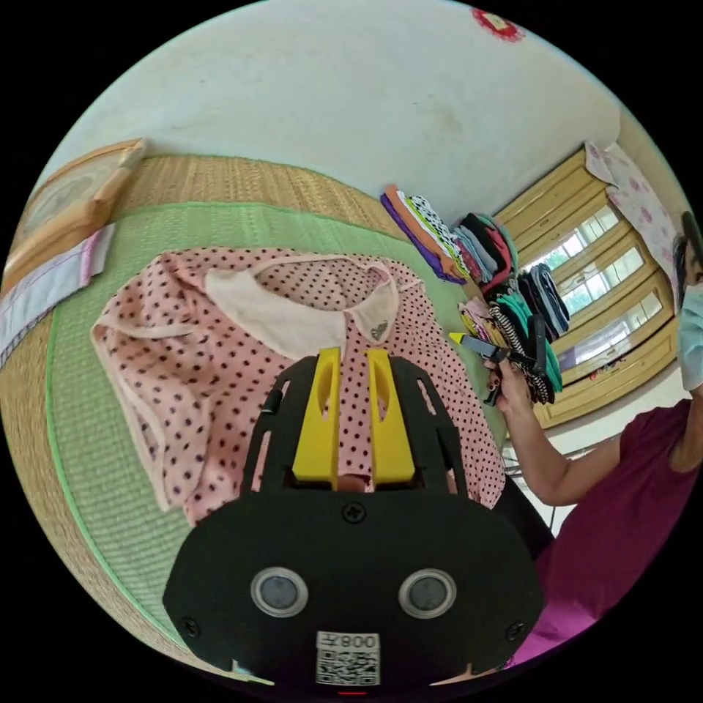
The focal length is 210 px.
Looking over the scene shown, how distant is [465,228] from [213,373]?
1.712m

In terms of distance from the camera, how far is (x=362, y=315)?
0.395 meters

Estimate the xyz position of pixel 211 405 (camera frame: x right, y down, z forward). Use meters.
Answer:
(-0.153, 0.051, 0.186)

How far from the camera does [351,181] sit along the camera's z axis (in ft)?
2.356

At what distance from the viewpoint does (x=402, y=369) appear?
105 millimetres

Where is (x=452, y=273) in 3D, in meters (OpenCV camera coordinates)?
(0.454, -0.389, 0.843)

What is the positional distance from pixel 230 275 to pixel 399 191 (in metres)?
0.949

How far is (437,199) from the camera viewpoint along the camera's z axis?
102.8 centimetres

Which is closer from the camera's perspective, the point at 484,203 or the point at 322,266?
the point at 322,266

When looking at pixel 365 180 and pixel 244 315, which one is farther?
pixel 365 180

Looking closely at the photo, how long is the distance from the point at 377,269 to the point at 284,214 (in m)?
0.264

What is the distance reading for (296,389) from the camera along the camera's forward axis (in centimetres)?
9.2

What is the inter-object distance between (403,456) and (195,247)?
0.403 metres

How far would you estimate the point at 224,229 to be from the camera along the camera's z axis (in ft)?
0.977

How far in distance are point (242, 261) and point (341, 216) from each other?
0.419 meters

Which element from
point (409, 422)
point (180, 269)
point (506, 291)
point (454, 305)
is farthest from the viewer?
point (506, 291)

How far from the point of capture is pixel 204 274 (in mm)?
225

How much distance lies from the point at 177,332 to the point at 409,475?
266 mm

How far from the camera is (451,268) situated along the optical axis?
787 millimetres

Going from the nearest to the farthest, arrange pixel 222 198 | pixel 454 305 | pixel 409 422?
pixel 409 422 → pixel 222 198 → pixel 454 305

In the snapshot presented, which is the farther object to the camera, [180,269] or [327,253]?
[327,253]

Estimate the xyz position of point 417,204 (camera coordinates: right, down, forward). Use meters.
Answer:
(0.293, -0.711, 0.775)

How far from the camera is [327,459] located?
0.066 metres
